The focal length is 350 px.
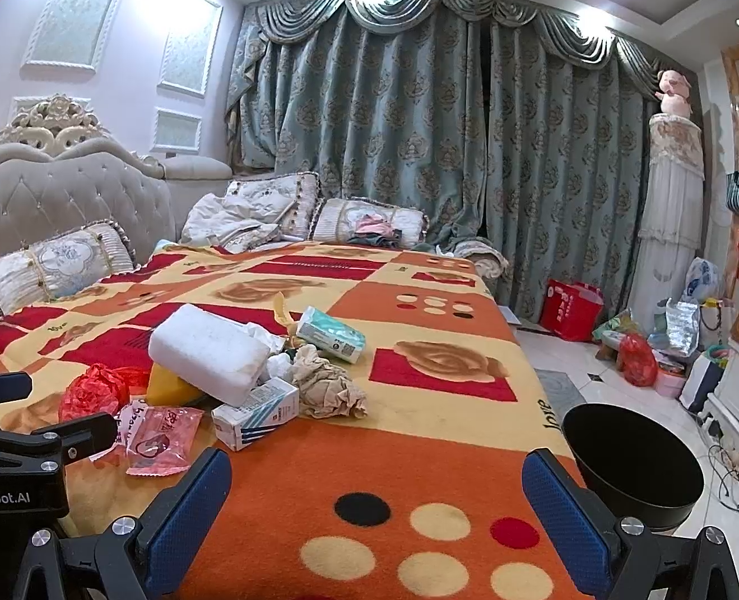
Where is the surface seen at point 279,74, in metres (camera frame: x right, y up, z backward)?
(-0.644, 1.688, -2.093)

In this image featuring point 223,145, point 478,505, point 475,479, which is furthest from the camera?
point 223,145

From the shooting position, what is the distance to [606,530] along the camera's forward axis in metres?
0.054

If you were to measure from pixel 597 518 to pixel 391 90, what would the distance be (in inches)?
94.62

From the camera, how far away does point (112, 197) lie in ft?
3.787

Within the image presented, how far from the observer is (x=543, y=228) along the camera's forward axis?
2.128 meters

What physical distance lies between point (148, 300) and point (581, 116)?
2662 millimetres

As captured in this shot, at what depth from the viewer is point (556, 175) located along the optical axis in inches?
79.36

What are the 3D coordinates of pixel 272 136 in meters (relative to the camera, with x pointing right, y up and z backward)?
(-0.681, 1.191, -2.210)

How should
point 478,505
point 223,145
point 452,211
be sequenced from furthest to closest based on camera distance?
point 223,145 > point 452,211 > point 478,505

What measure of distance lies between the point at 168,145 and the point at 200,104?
0.449 m

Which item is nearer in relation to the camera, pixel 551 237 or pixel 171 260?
pixel 171 260

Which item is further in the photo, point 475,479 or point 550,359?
point 550,359

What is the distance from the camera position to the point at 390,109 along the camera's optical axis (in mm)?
2007

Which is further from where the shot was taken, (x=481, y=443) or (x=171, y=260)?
(x=171, y=260)

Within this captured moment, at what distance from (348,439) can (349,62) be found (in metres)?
2.519

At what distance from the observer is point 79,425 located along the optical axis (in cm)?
10.6

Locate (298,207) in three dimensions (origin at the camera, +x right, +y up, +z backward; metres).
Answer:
(-0.440, 0.587, -2.093)

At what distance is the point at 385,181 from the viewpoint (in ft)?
6.851

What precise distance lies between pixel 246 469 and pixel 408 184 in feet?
6.758

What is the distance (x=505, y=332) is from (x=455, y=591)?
462 mm

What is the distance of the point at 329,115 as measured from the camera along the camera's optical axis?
82.12 inches

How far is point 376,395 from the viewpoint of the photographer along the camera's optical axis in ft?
1.074
